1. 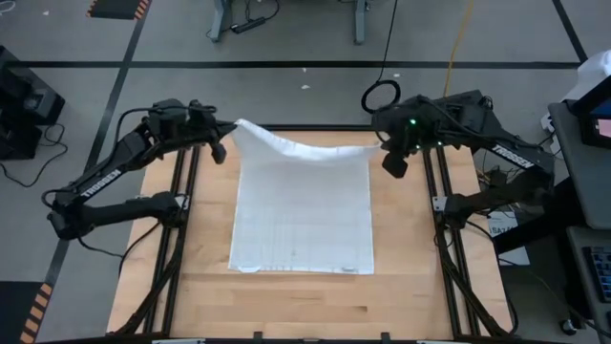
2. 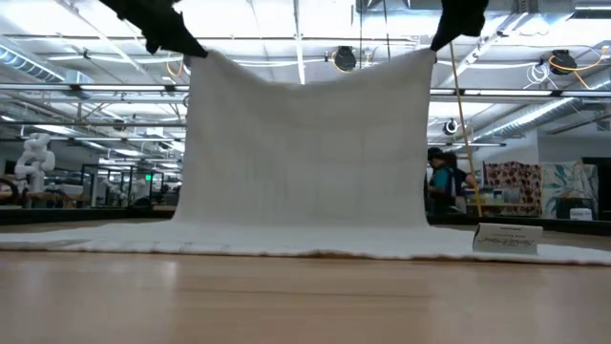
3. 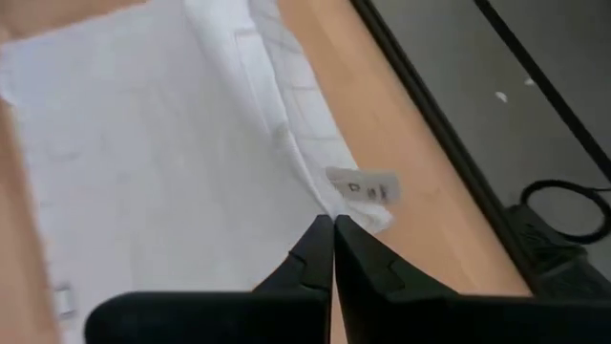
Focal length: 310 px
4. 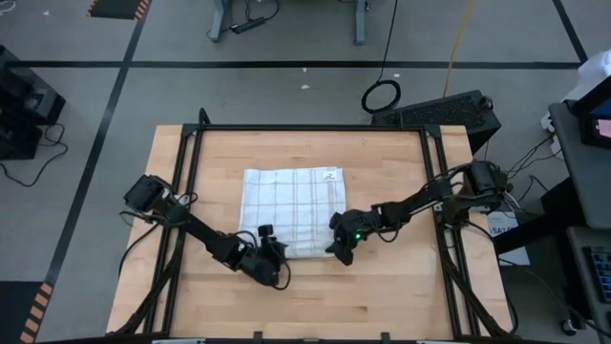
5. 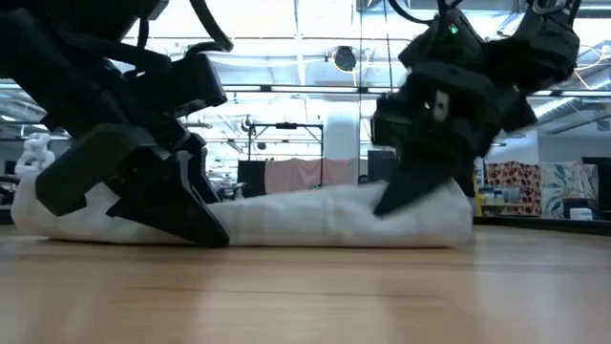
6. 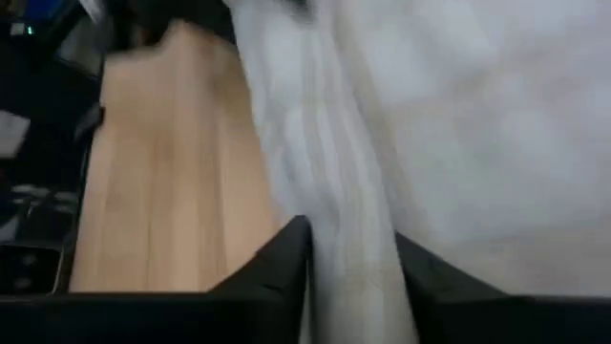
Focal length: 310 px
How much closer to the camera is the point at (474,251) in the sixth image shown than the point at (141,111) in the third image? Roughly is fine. 335 mm
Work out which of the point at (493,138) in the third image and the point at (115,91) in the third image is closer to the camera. the point at (115,91) in the third image
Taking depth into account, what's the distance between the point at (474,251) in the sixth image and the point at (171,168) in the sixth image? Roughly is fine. 202 mm
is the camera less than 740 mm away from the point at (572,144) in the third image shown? no
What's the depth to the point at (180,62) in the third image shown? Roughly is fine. 464 mm
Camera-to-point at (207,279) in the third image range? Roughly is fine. 382 mm
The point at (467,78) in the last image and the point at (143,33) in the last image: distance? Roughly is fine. 194 mm
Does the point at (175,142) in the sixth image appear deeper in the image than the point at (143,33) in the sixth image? yes
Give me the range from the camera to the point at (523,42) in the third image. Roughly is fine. 1553 mm
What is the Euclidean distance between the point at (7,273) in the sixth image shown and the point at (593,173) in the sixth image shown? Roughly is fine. 359 mm
